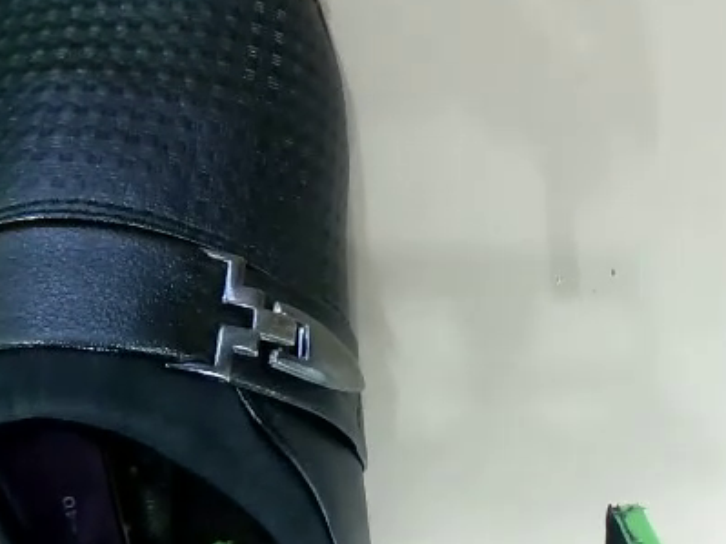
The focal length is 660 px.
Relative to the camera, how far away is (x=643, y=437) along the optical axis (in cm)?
19.6

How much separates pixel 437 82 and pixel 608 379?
0.337ft

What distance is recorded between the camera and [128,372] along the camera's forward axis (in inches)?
3.83

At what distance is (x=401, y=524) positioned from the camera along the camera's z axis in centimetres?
20.4

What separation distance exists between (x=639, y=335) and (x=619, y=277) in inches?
0.79

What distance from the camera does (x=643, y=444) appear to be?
19.7cm

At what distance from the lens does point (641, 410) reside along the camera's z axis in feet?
0.636

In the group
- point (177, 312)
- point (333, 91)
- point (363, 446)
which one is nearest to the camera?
point (177, 312)

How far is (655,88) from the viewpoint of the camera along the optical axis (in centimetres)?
17.4

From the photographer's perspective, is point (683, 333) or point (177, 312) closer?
point (177, 312)

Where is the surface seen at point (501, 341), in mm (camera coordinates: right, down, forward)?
(40, 20, 190)

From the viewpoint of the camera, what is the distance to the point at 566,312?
0.188 metres

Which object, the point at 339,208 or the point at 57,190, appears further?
the point at 339,208

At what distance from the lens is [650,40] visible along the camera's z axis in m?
0.171

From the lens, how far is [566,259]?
0.607 ft

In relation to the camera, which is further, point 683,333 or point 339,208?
point 683,333

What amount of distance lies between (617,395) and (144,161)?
0.503 feet

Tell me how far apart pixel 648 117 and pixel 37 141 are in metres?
0.158

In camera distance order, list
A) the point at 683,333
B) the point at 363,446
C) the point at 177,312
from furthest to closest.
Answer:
1. the point at 683,333
2. the point at 363,446
3. the point at 177,312

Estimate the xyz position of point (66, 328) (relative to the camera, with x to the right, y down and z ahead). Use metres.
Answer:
(-0.047, 0.008, 0.097)

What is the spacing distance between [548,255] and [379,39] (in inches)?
3.05

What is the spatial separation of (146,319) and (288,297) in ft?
0.099

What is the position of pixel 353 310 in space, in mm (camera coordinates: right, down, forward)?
(-3, 11, 189)
